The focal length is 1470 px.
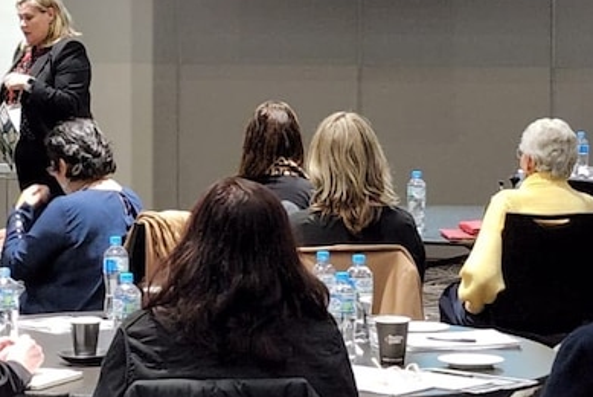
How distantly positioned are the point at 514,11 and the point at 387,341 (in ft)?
18.7

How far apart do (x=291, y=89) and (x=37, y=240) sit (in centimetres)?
501

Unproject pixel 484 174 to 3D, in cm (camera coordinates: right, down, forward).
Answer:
(113, -14, 895)

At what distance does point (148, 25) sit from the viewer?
9118mm

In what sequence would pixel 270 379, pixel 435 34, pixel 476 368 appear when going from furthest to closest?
pixel 435 34 → pixel 476 368 → pixel 270 379

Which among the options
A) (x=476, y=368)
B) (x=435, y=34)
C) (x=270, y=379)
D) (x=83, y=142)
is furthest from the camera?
(x=435, y=34)

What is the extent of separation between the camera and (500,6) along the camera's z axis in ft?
29.0

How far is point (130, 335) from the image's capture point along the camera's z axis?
8.45ft

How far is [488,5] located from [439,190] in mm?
1147

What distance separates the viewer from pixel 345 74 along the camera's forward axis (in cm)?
899

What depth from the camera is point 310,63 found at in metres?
9.01

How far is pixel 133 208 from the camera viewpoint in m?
4.57

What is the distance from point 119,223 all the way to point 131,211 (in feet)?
1.05

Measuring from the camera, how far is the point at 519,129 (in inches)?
351

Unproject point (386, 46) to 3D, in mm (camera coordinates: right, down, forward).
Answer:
(546, -922, 8952)

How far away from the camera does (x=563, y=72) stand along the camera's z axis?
884 centimetres

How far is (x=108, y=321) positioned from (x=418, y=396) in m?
1.13

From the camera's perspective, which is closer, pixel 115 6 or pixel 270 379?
pixel 270 379

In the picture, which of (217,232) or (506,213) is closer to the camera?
(217,232)

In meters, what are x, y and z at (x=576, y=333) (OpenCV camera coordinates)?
(0.52, 0.25, 2.81)

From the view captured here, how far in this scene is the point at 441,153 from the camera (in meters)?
8.95

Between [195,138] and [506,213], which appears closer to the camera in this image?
[506,213]

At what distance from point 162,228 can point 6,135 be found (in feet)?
7.60
